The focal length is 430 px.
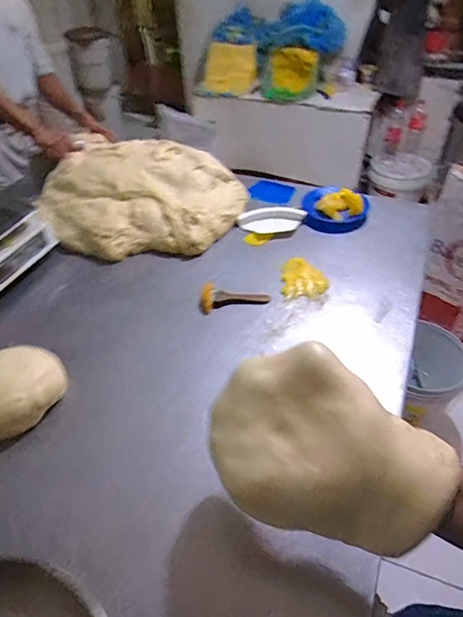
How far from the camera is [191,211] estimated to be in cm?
97.1

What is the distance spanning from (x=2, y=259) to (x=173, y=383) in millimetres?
454

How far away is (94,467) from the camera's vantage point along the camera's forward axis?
2.053ft

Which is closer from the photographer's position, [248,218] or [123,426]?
[123,426]

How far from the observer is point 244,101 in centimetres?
219.8

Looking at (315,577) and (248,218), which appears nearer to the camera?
(315,577)

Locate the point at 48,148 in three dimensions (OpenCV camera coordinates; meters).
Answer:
(-0.464, -0.407, 1.087)

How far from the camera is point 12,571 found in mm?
490

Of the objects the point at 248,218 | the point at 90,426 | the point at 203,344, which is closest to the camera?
the point at 90,426

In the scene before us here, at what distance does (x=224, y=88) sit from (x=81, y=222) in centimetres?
167.4

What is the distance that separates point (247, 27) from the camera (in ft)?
7.205

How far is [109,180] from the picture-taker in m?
1.005

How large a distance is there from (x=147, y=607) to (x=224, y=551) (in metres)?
0.113

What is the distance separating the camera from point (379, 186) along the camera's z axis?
2236mm

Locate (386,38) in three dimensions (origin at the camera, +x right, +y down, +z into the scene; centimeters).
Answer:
(80.6, -141.0, 223.2)

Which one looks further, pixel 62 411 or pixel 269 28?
pixel 269 28

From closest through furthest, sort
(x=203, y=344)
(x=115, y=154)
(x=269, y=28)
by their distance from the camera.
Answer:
(x=203, y=344) → (x=115, y=154) → (x=269, y=28)

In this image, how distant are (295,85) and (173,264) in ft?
6.303

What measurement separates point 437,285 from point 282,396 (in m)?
1.379

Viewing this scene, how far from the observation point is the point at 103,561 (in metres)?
0.541

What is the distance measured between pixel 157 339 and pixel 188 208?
1.094ft

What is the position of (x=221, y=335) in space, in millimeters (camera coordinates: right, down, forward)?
(-18, 50, 785)

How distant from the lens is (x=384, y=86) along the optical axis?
7.000 feet
